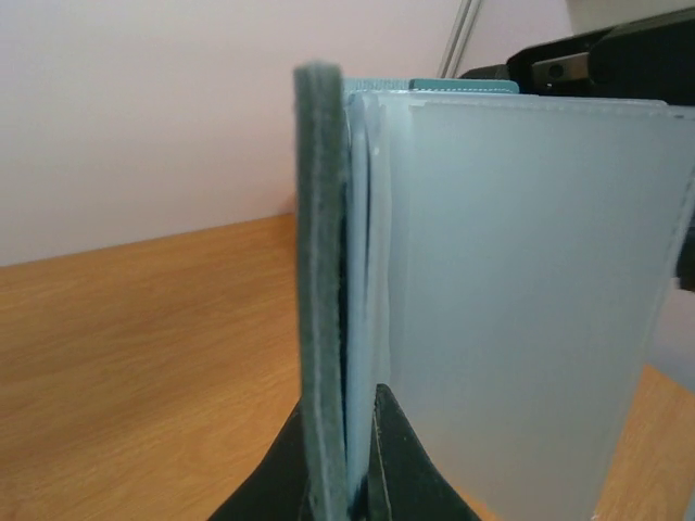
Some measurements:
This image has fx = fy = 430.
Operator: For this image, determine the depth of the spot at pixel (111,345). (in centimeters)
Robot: The depth is 47.3 centimeters.
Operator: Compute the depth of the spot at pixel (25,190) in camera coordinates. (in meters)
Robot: Estimated at 0.504 meters.
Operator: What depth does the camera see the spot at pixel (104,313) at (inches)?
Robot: Around 20.0 inches.
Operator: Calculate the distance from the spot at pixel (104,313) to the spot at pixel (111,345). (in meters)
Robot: Around 0.055 meters.
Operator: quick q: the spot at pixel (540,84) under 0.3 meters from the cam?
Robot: Yep
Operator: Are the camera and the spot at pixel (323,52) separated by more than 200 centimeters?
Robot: Nope
